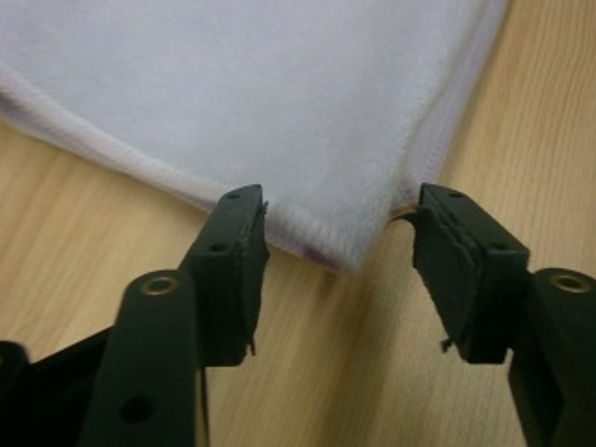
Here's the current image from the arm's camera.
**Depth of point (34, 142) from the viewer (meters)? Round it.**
0.17 meters

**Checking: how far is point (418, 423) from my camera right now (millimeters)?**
116 millimeters

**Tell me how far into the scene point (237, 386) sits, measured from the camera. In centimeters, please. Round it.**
12 centimeters

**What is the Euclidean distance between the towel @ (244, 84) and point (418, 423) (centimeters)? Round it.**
14 centimeters

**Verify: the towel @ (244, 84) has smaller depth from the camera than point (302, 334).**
nope

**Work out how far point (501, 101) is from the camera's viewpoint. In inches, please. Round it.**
6 inches

